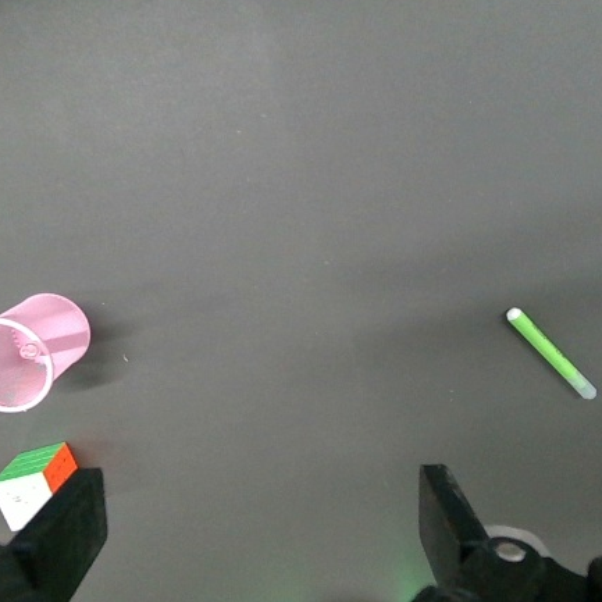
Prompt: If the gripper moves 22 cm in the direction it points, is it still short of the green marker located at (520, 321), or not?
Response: Yes

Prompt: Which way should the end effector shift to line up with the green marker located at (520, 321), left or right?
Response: Right

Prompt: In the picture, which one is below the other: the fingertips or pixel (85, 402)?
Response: The fingertips

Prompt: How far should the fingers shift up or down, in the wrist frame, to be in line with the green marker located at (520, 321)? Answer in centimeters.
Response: 0.4 cm up

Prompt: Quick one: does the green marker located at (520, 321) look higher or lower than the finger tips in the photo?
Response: Higher

